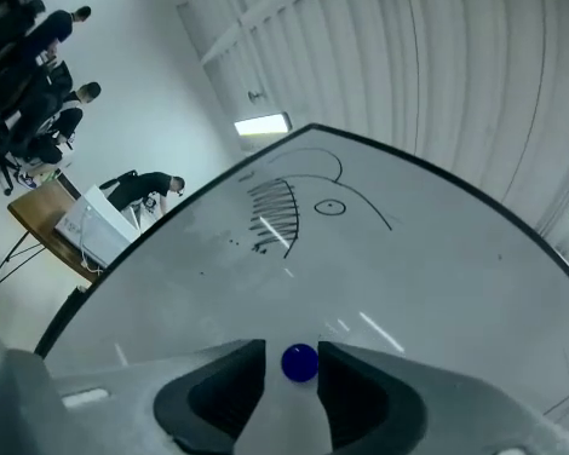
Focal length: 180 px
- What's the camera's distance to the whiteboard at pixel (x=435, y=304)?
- 11.6 centimeters.
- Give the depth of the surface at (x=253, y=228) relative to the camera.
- 21.0 centimeters.
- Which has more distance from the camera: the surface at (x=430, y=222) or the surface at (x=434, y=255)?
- The surface at (x=430, y=222).
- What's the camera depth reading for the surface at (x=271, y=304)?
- 14.9 centimeters.
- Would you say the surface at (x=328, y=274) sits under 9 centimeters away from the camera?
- No.
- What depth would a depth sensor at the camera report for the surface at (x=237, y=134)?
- 315.7 centimeters.
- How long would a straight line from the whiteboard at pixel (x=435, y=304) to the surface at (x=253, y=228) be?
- 19.5 centimeters.
